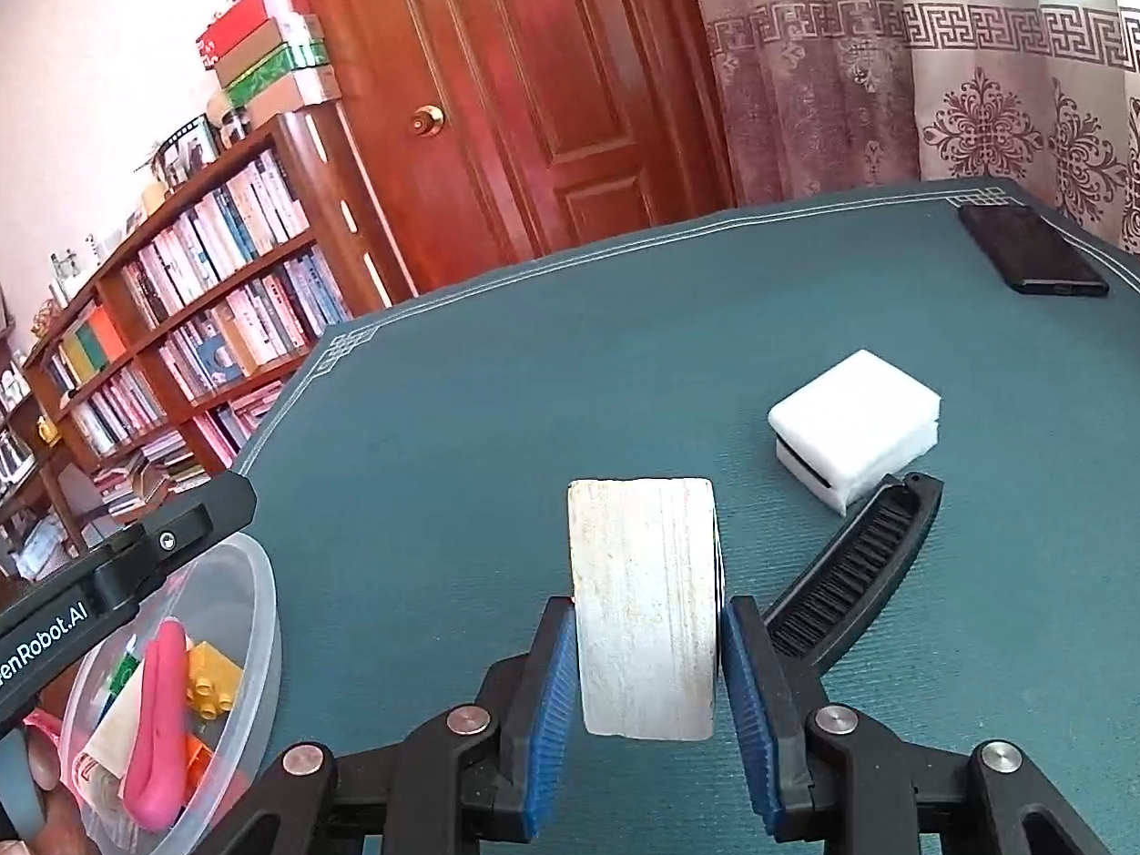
**Question:** Which horizontal direction in the camera image points from the white block located at (x=642, y=542) toward the black phone: right or left?
**Answer:** Right.

**Question:** Suppose a depth-based mist overlay is applied to the picture. Which of the black phone or the white block located at (x=642, y=542) would be hidden more by the mist?
**Answer:** The black phone.

**Question:** If the white block located at (x=642, y=542) tows the black phone behind it, which way is the pair heading in the image, right or left?
**Answer:** Left.

**Question:** Is `depth(the white block located at (x=642, y=542)) - depth(the black phone)` negative or positive?
**Answer:** Negative.

